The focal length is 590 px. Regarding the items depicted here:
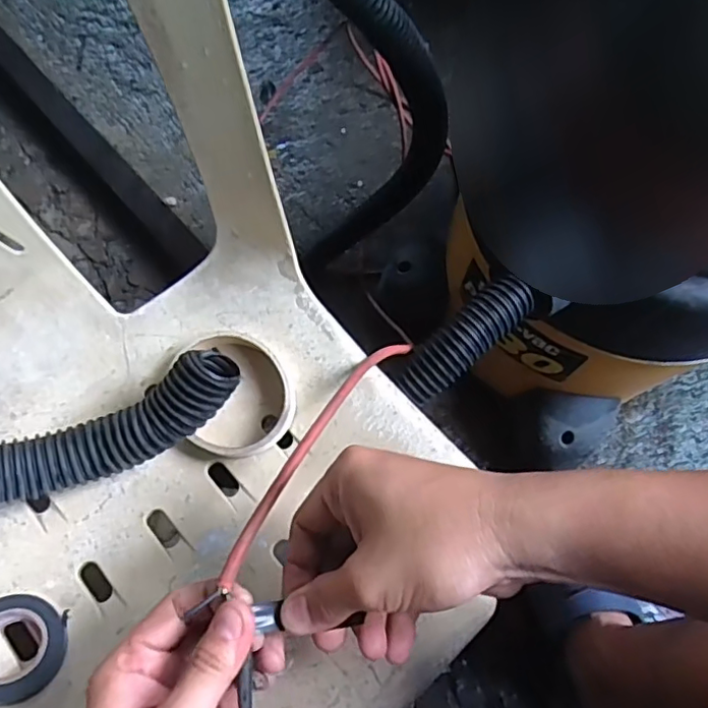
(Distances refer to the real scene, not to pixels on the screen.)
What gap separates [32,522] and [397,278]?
1.623ft

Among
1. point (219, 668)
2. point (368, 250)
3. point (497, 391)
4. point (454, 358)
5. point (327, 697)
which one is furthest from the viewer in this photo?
point (368, 250)

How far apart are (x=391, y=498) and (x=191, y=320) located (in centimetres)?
25.2

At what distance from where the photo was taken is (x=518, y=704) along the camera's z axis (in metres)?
0.697

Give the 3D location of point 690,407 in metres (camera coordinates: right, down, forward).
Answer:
(0.464, 0.074, 0.813)

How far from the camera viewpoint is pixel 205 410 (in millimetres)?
384

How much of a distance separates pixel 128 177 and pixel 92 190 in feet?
0.275

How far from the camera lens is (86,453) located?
382 mm

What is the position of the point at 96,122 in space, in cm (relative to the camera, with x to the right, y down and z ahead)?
(-41.7, -37.4, 95.2)

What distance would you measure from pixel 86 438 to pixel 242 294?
152 mm

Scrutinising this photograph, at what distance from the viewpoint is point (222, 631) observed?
0.284m

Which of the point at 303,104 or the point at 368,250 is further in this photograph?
the point at 303,104

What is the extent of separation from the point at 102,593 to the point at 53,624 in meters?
0.036

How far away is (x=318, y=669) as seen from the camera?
35.2 centimetres

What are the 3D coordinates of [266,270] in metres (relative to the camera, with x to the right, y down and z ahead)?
(-0.067, -0.064, 0.451)

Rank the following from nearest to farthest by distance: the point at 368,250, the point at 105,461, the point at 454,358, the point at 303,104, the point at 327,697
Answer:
the point at 327,697, the point at 105,461, the point at 454,358, the point at 368,250, the point at 303,104

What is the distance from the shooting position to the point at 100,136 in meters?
0.943

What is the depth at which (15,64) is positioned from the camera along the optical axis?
101.3 centimetres

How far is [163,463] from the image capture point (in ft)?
1.393

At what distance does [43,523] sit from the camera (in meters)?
0.401

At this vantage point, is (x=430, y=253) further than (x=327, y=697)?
Yes

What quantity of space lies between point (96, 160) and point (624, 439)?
89.4cm

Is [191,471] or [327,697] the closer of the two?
[327,697]
